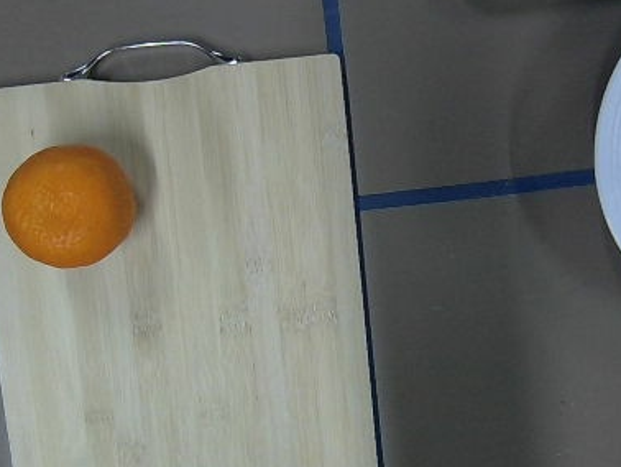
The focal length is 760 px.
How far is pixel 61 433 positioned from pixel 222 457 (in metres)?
0.108

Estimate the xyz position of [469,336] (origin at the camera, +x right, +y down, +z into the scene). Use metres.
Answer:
(0.105, 0.068, 0.503)

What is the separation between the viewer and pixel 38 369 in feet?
1.626

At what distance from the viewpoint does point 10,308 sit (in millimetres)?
494

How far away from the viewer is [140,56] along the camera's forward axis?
49.1 cm

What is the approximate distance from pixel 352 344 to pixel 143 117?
197 millimetres

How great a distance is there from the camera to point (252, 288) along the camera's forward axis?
489mm

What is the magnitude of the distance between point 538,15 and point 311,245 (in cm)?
20.3

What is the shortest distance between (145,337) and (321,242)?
0.130 m

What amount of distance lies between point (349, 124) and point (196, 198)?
10.9 centimetres

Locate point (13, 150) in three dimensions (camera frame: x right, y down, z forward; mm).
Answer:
(-189, -53, 487)

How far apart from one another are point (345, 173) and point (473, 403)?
176 millimetres

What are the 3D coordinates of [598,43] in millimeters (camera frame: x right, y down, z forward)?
(182, -120, 488)

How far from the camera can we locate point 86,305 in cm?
49.2

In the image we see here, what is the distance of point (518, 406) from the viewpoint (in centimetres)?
50.7

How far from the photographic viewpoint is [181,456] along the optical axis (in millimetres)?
499

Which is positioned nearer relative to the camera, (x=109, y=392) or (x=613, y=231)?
(x=613, y=231)

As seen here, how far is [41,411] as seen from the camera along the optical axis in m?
0.498

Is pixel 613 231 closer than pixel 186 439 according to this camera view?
Yes

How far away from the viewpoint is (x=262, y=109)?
48.0 centimetres
